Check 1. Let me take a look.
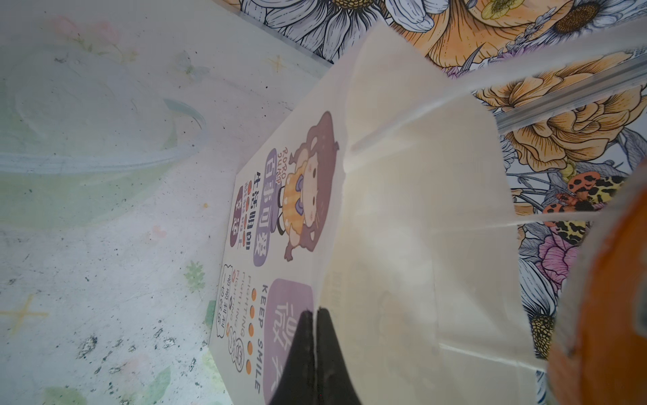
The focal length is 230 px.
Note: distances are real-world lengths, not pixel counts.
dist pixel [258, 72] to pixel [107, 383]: 418 mm
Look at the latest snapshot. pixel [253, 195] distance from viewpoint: 222 mm
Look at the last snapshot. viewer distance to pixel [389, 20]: 410 mm
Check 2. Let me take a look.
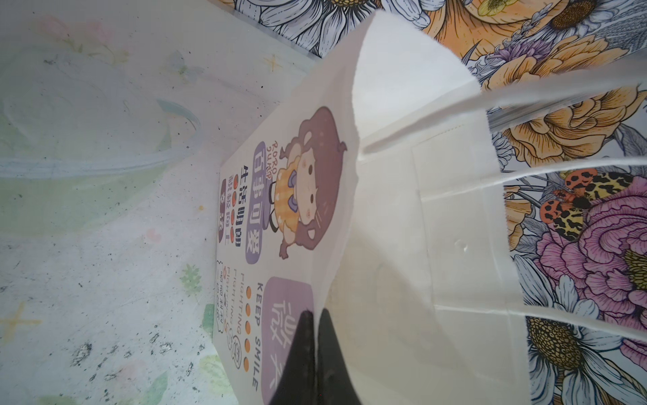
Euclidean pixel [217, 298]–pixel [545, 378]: 738 mm
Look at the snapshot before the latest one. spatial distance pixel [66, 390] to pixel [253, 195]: 243 mm
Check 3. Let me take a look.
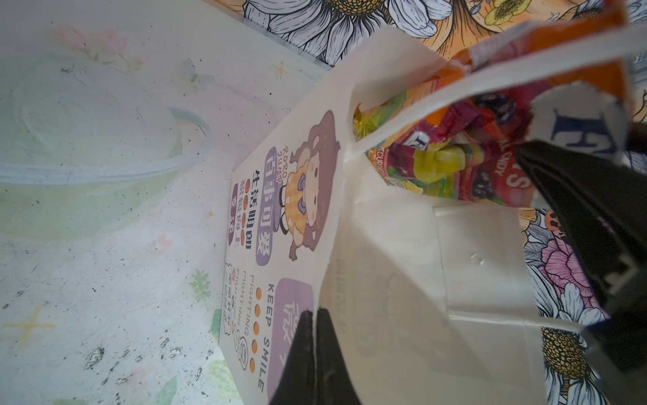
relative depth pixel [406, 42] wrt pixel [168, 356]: -144 mm
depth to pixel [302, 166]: 136 mm
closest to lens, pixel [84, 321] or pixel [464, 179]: Pixel [464, 179]
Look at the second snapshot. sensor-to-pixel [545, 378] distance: 514 mm
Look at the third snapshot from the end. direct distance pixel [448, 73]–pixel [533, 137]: 305 mm
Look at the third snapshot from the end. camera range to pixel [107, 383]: 228 mm
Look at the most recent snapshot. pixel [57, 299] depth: 220 mm
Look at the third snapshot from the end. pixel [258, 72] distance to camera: 385 mm
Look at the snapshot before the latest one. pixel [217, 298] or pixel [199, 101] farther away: Pixel [199, 101]
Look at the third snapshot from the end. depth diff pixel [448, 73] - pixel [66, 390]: 300 mm
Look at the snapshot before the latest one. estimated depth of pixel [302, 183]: 109 mm
